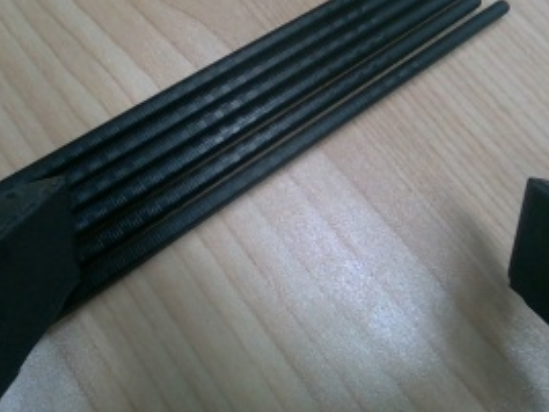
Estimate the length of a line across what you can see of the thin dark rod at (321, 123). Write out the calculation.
Real size ≈ 13.3 cm
Endpoints: (76, 290), (500, 2)
Apparent size = √((500 − 76)² + (290 − 2)²) = 513 px
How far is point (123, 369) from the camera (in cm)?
9.2
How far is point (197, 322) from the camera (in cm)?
9.6
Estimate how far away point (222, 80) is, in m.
0.117
